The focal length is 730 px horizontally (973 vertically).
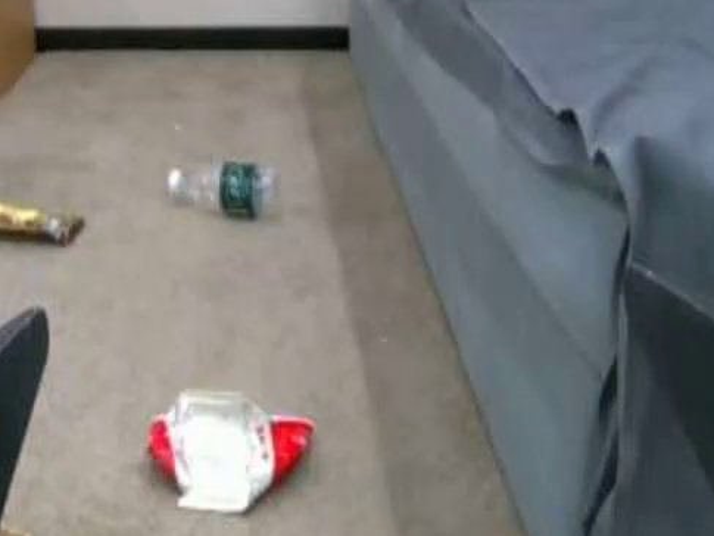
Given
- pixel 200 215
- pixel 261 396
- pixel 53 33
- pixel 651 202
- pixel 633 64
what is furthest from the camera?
pixel 53 33

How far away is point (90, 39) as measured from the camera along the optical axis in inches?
70.90

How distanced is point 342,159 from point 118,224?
42.4 cm

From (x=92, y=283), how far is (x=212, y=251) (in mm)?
177

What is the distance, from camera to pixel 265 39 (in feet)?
6.156

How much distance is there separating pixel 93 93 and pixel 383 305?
0.913 meters

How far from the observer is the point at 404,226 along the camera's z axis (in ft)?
3.705

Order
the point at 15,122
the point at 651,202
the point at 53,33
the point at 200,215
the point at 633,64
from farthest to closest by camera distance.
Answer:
the point at 53,33 → the point at 15,122 → the point at 200,215 → the point at 633,64 → the point at 651,202

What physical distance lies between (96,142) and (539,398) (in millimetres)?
1010

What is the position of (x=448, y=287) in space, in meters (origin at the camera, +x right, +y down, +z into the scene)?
(0.105, 0.017, 0.879)

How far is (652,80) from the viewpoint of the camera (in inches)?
21.51

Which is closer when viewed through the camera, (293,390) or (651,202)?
(651,202)

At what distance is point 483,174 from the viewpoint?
680mm

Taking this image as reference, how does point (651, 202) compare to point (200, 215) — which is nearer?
point (651, 202)

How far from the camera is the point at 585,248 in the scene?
490mm

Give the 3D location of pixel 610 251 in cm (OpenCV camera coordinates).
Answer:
(15.2, -0.8, 45.8)

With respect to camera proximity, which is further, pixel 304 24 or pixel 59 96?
pixel 304 24

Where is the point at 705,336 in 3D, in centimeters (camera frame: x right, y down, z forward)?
(5.2, 0.8, 11.5)

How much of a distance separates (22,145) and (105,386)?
0.682 metres

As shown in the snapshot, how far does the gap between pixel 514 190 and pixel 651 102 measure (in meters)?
0.131

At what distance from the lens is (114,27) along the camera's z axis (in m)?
1.804

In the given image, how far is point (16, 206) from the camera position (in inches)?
43.52

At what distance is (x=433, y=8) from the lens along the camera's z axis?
85.4cm
